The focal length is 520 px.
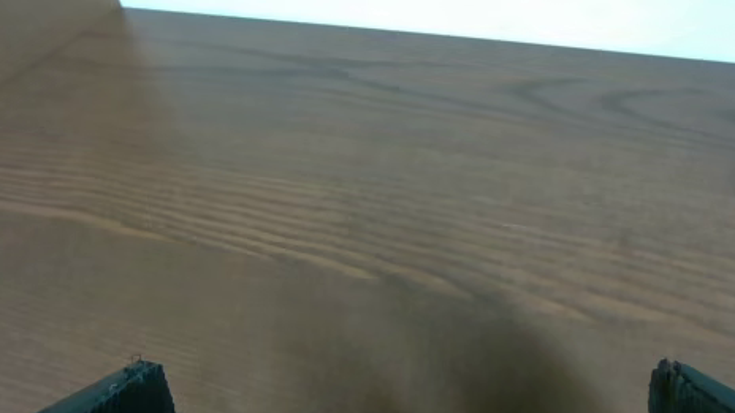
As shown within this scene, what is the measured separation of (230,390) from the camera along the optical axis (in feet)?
0.97

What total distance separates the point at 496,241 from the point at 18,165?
41.1 cm

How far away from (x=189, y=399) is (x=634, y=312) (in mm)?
270

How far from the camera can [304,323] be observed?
0.32 meters

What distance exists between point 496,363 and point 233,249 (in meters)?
0.20

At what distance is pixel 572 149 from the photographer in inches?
16.71

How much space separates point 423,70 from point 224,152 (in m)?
0.22

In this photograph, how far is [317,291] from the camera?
0.34m

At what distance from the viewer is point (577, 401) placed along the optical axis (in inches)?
10.71

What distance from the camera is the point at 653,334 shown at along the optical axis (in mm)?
296

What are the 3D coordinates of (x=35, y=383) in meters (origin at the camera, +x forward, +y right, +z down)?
(0.310, -0.192, 0.103)

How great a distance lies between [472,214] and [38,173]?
0.37 meters

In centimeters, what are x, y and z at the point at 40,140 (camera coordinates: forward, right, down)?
(49.0, -29.8, -6.1)

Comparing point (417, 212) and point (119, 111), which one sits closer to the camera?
point (417, 212)

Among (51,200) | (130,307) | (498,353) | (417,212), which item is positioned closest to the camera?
(498,353)

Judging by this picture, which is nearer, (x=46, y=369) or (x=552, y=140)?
(x=46, y=369)

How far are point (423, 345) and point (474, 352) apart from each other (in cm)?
3.0

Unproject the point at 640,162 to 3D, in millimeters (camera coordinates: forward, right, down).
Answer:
(406, 225, -36)

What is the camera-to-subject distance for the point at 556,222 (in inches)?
14.44

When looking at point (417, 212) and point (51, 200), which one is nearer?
point (417, 212)

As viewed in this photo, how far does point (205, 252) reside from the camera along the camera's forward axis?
0.37 meters

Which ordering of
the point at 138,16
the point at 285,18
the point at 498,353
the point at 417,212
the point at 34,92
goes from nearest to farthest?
the point at 498,353 < the point at 417,212 < the point at 34,92 < the point at 285,18 < the point at 138,16

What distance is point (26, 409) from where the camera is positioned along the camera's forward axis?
0.30 meters
